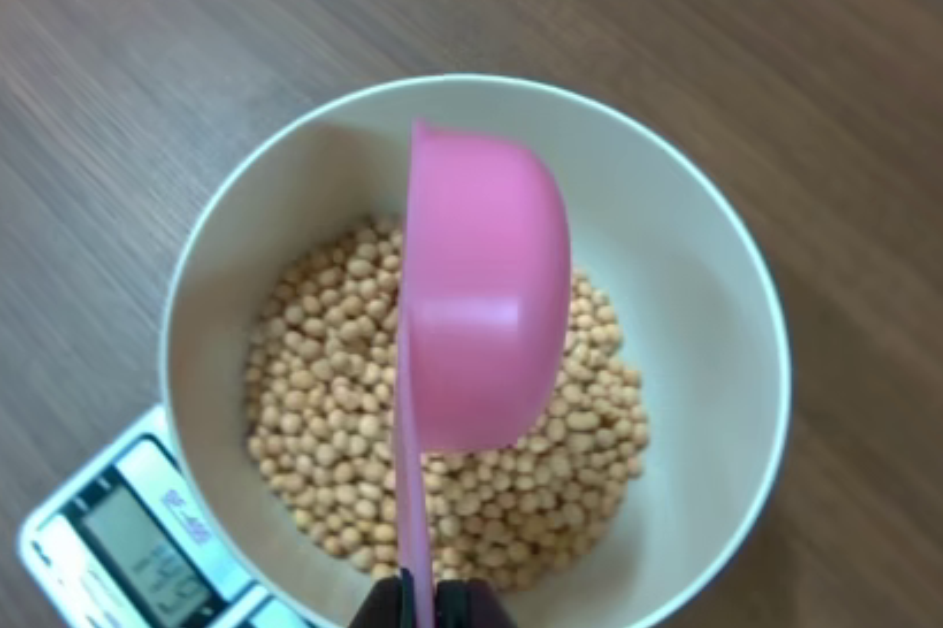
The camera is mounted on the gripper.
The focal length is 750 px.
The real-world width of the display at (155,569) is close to 2.0 centimetres.
